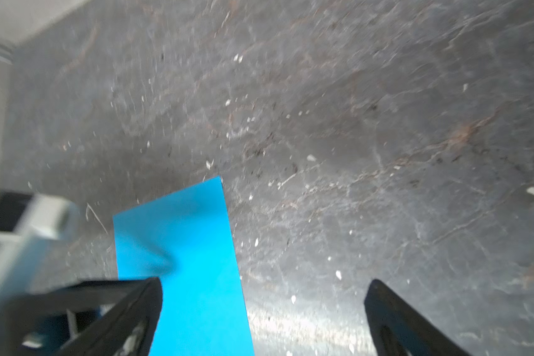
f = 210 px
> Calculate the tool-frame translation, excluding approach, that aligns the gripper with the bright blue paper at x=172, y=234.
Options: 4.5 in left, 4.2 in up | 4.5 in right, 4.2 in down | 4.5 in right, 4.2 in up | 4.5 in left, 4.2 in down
4.5 in left, 4.2 in down
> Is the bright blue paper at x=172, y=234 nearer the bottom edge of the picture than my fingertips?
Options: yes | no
no
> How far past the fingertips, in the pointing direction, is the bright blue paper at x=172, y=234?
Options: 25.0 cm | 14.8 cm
14.8 cm
